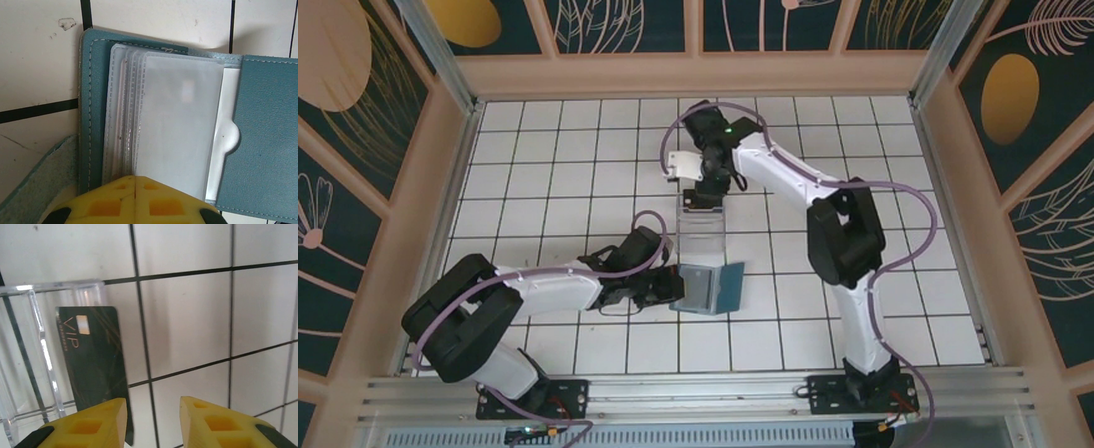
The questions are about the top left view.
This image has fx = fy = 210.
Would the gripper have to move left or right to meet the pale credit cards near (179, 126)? right
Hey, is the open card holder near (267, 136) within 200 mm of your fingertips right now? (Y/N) Y.
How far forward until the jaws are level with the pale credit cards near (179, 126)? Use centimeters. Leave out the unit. 1.2
